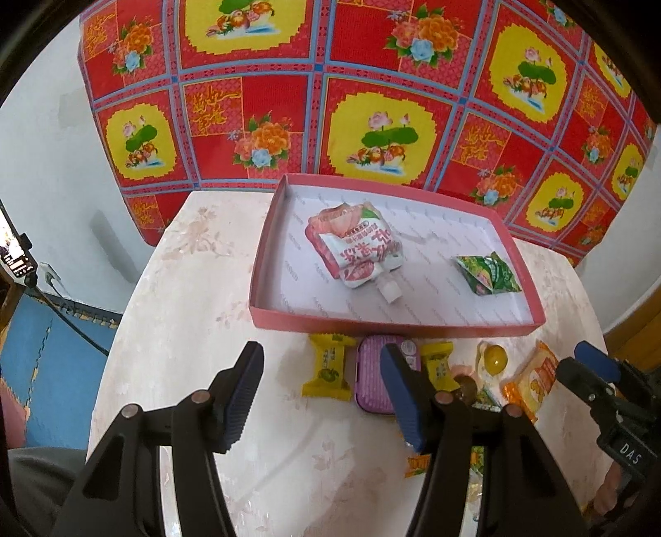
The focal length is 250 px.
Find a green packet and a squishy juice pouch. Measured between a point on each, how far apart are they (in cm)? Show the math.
Green packet: at (487, 274), depth ≈ 20.9 cm
Squishy juice pouch: at (354, 241), depth ≈ 21.1 cm
Difference in the image plane ≈ 13.8 cm
Depth difference = 21.1 − 20.9 = 0.2 cm
Straight-line distance = √(difference in the image plane² + depth difference²) = √(13.8² + 0.2²) = 13.8 cm
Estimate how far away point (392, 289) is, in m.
0.205
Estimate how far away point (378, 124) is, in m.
0.218
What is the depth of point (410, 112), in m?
0.201
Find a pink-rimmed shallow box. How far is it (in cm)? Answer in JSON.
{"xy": [294, 295], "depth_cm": 20.8}
